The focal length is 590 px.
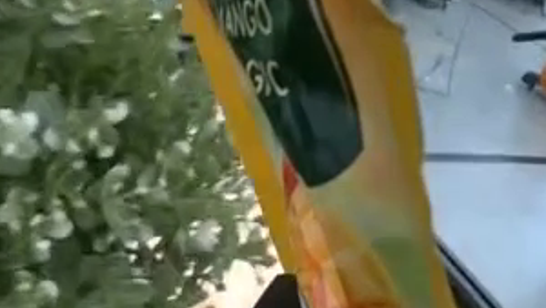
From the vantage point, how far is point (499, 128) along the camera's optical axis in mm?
3213

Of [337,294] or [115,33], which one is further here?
[115,33]

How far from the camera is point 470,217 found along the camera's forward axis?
232.1 centimetres

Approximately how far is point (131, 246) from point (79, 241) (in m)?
0.01

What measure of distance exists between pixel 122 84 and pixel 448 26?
184.41 inches

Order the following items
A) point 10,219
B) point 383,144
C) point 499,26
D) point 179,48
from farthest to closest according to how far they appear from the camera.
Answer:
point 499,26 > point 179,48 > point 10,219 > point 383,144

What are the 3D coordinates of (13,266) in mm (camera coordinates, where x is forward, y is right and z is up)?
(139, -62, -27)

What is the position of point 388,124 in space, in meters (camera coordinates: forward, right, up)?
(0.067, 0.013, 0.003)

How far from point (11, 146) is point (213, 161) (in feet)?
0.18

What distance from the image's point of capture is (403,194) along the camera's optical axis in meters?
0.07

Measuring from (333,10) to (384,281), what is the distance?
0.106 feet

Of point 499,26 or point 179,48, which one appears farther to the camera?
point 499,26

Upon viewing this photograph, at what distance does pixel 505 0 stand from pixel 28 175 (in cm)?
549.7

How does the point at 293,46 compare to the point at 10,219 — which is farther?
the point at 10,219

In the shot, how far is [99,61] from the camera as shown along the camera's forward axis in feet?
0.49

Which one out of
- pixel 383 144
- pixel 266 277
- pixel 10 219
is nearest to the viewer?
pixel 383 144

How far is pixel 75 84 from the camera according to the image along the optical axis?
149 millimetres

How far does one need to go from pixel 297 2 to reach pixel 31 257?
9.9 centimetres

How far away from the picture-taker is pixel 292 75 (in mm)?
77

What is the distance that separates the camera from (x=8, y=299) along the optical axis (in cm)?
13.6

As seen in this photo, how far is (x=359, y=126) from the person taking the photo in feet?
0.23

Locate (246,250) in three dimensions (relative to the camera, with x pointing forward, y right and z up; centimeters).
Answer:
(17.4, -0.8, -2.9)

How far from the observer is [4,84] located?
0.14 metres
